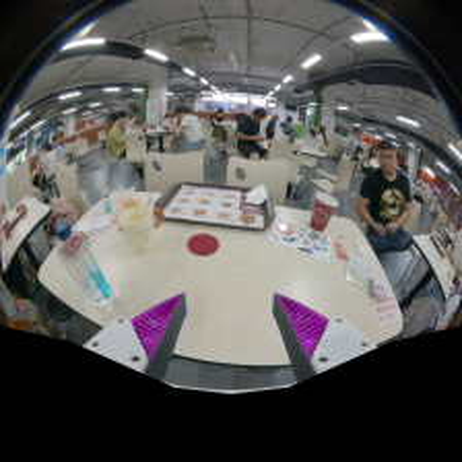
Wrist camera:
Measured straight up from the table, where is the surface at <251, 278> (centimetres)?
0.0 centimeters
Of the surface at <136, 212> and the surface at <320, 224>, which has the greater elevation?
the surface at <136, 212>
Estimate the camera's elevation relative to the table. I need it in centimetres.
34.4 centimeters
